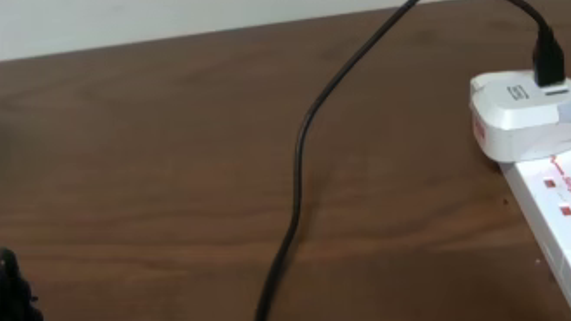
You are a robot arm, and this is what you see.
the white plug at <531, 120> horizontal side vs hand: Right.
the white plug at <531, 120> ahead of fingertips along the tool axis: 0.214 metres.
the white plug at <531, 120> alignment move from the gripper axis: 0.135 metres to the right / 0.077 metres down.
